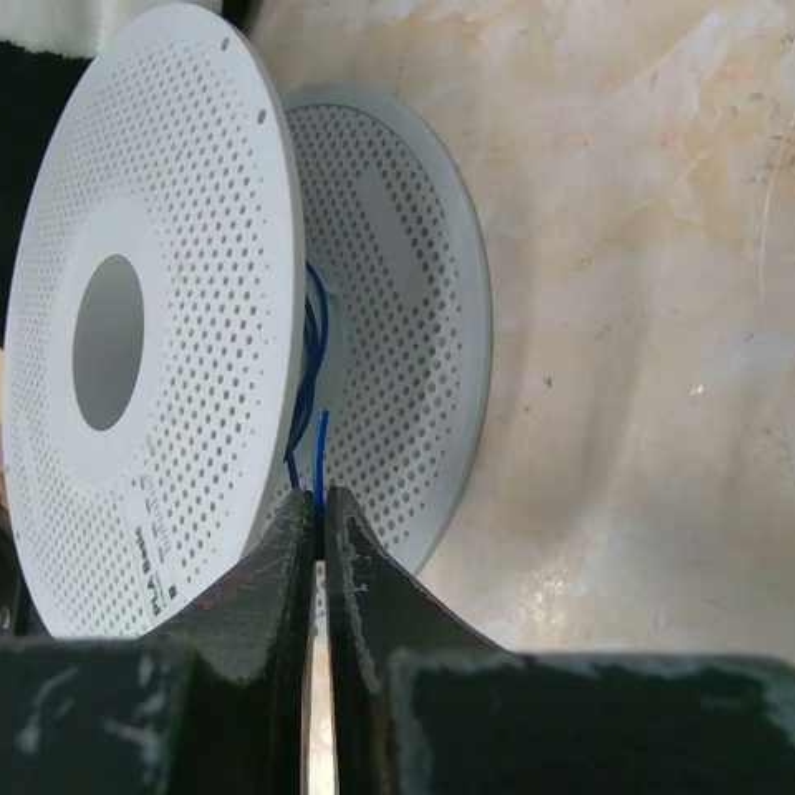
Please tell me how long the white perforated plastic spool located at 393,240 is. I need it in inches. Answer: 5.8 inches.
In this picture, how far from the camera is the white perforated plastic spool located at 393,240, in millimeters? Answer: 221 millimeters.
